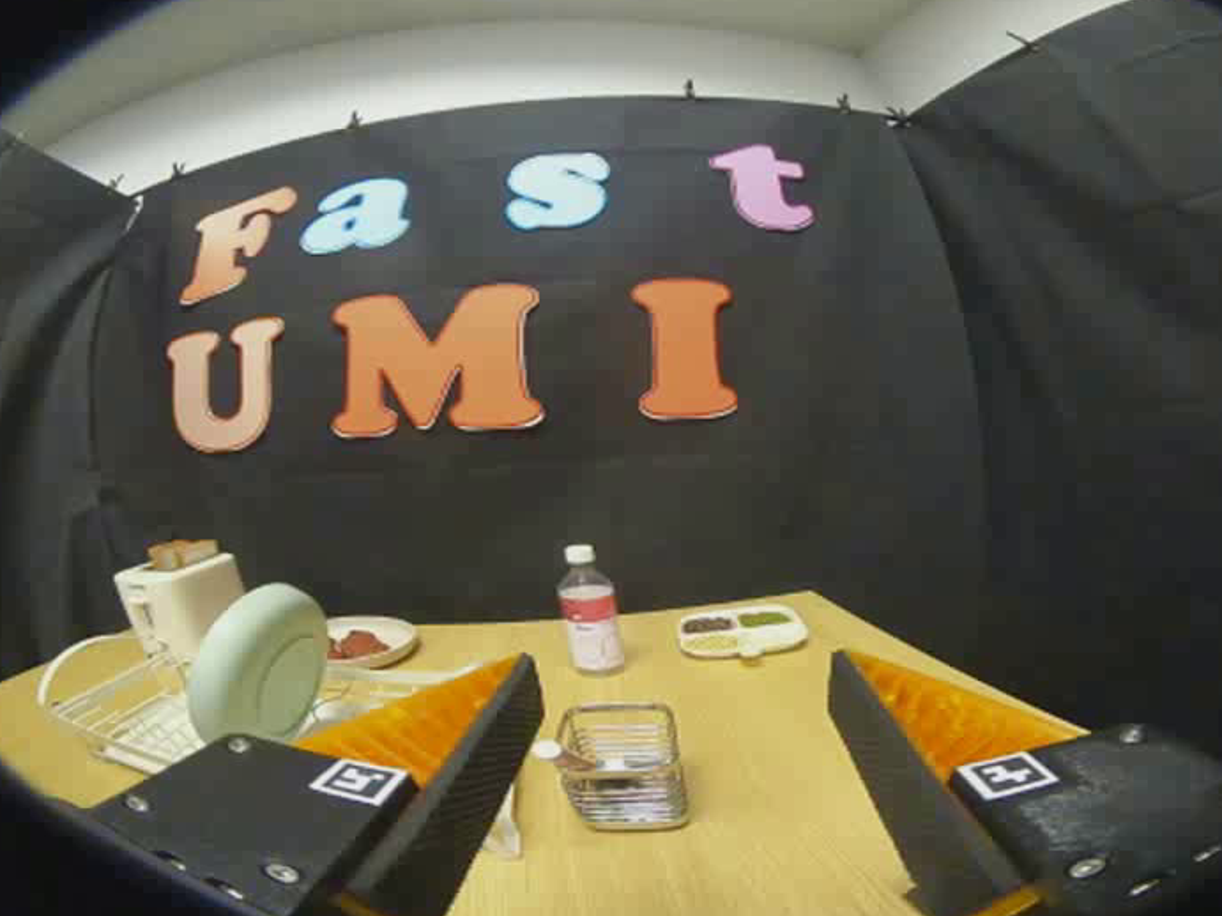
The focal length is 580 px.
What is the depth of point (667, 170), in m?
0.864
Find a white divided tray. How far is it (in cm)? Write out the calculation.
Pixel: (743, 641)
Edges: (676, 637), (806, 627)
Size in the image = √((806 - 676)² + (637 - 627)²) = 130 px
Physical size ≈ 17.0 cm
Distance = focal length · physical size / size in the image = 580 · 17.0 / 130 = 75.8 cm
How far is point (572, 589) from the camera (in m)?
0.598
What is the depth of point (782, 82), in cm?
98.4
